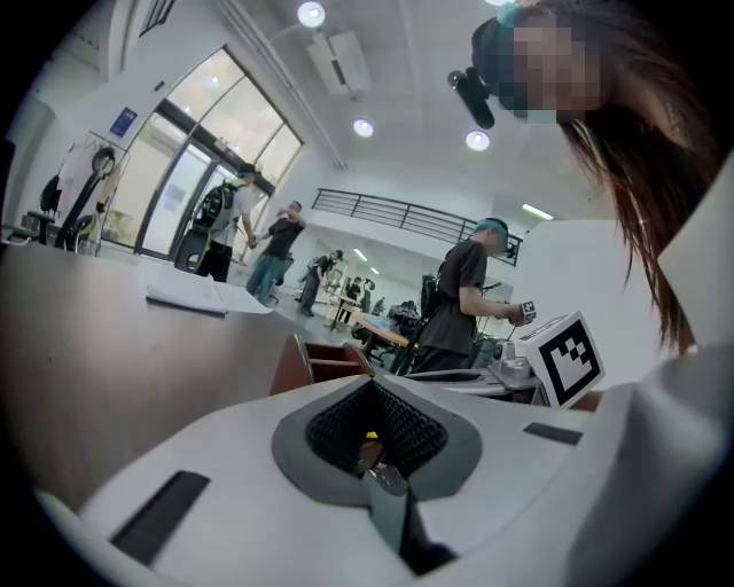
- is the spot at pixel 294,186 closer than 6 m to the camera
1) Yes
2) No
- 1
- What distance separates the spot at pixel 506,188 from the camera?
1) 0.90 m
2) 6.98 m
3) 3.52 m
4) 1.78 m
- 3
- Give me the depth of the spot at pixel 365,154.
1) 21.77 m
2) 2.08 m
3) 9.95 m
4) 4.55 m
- 4
